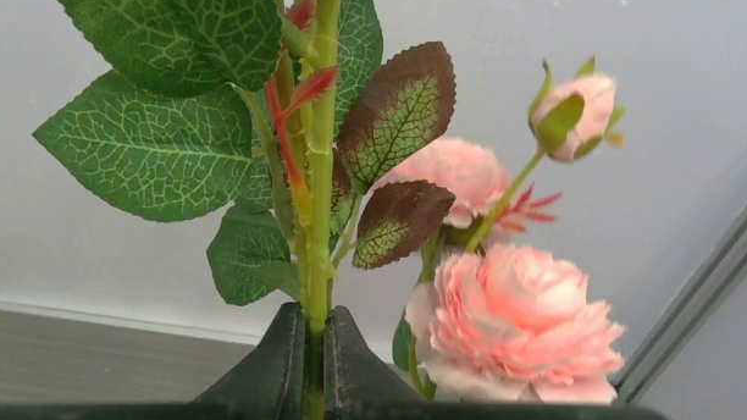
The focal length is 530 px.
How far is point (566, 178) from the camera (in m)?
0.56
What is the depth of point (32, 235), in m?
0.63
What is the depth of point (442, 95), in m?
0.12
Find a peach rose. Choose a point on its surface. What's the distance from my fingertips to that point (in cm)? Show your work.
Where the fingertips would meet: at (312, 318), depth ≈ 14.9 cm
Peach rose: at (510, 329), depth ≈ 17.6 cm
Ahead = object depth - fingertip depth = 17.6 - 14.9 = 2.7 cm
Right of the fingertips ≈ 6.5 cm
Down from the fingertips ≈ 0.7 cm
Total distance = √(ahead² + right² + down²) = √(2.7² + 6.5² + 0.7²) = 7.1 cm
